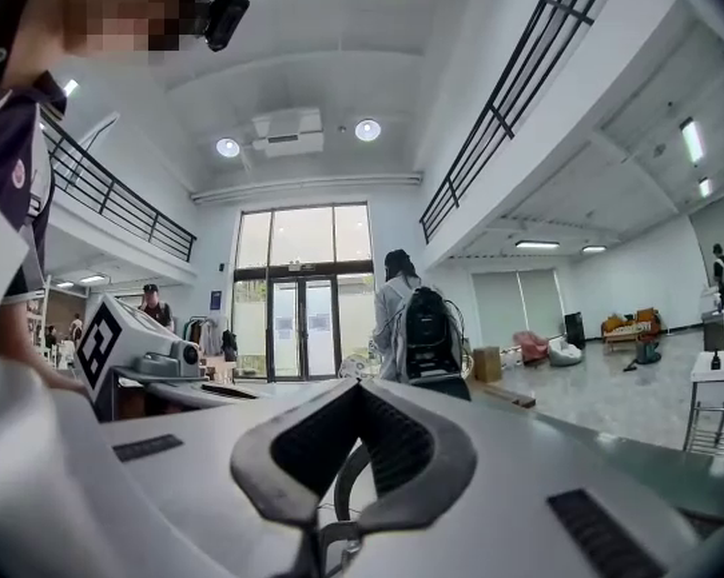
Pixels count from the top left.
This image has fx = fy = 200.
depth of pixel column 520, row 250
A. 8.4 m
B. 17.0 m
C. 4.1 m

C

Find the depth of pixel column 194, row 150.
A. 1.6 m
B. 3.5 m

B

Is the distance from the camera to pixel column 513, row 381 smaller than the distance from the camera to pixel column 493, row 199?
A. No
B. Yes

A

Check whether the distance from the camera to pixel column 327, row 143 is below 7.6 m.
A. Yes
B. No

A

